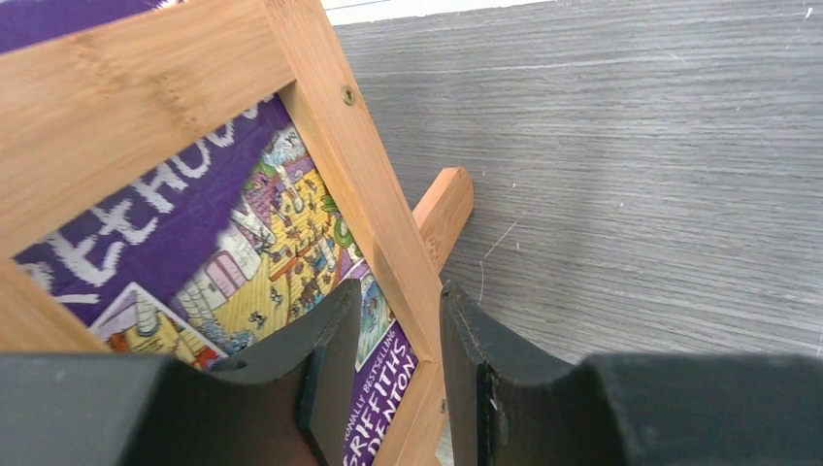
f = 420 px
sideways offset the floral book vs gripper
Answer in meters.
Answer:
left by 0.053
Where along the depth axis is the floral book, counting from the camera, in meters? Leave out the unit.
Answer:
0.118
